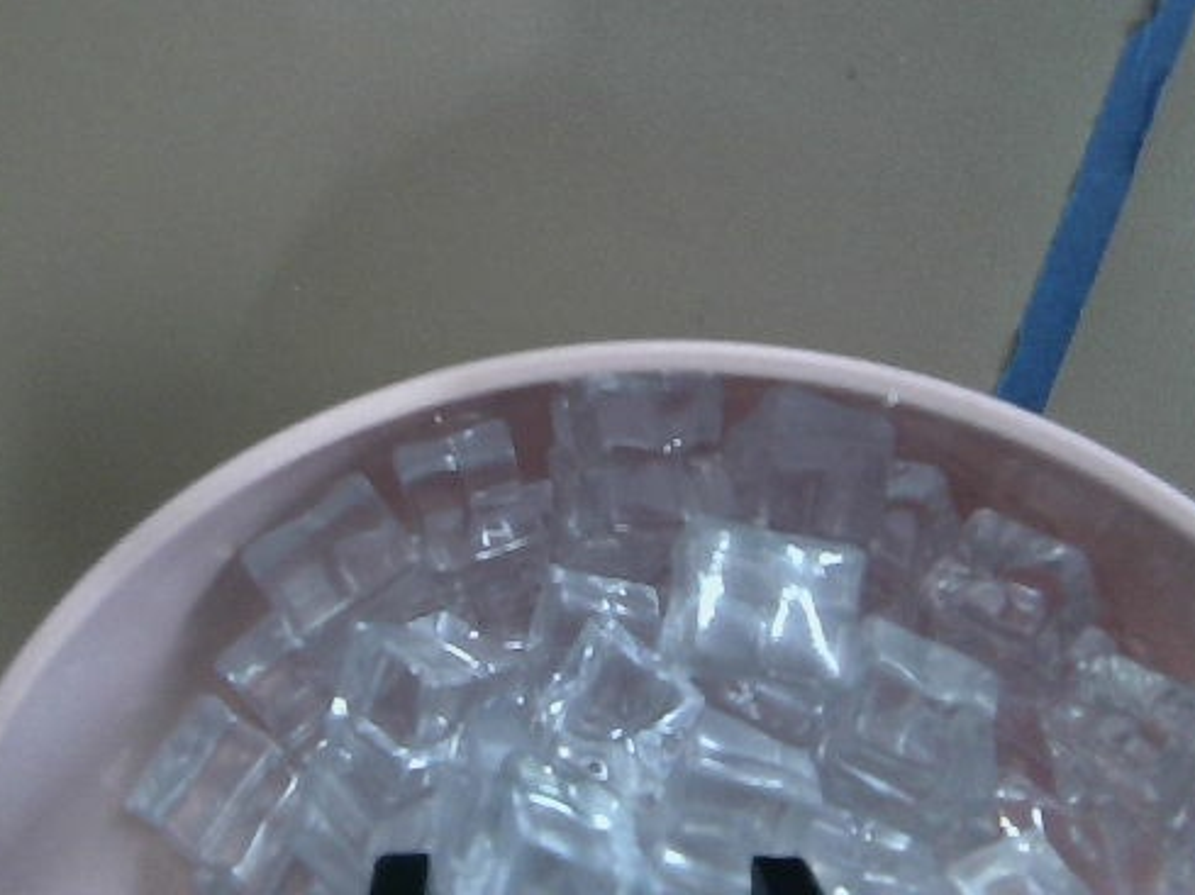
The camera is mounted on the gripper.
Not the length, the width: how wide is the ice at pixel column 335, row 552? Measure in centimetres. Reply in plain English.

roughly 2.4 cm

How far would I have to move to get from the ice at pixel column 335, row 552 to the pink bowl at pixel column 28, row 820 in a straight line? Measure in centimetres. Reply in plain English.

Roughly 5.8 cm.

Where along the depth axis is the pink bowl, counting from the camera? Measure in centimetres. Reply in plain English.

Around 16.2 cm.

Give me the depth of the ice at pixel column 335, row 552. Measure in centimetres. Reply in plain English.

18.5 cm, roughly.

